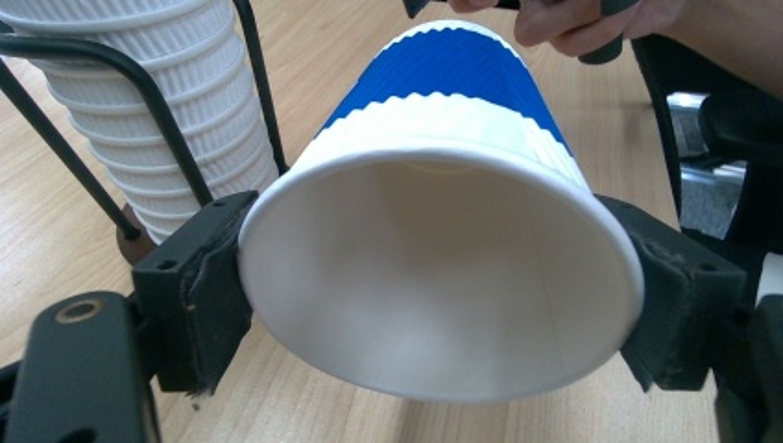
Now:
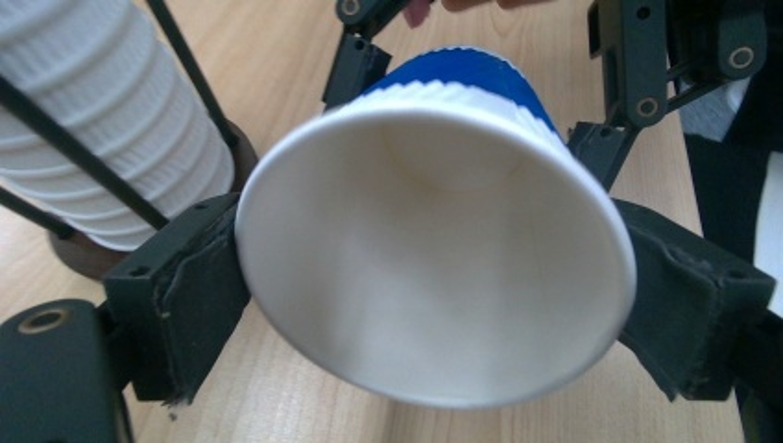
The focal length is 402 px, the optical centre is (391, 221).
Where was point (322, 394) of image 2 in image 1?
[337, 401]
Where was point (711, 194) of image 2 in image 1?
hidden
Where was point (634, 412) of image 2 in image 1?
out of view
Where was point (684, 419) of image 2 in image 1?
out of view
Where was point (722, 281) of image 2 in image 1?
on the gripper
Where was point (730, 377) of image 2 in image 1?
on the gripper
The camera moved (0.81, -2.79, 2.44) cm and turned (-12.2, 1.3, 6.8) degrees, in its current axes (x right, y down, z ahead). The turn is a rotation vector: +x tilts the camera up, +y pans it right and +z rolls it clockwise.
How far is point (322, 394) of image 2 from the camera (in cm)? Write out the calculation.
Match in image 1: (337, 401)
Lens distortion: small
Without the rotation = (337, 401) rotated by (12.2, -1.3, -6.8) degrees = (347, 312)
Shift in y = 312 - 394 = -82 px
Pixels from centre = 312 - 221 = 91 px
Depth = (focal length * move down - pixels from centre * move ahead) / shift = (402 * (-2.79) - 91 * 2.44) / (-82) = (-1121.58 - 222.04) / (-82) = -1343.62 / (-82) = 16.4 cm
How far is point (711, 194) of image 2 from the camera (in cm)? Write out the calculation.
Match in image 1: hidden, so can't triangulate
Depth: about 27.8 cm
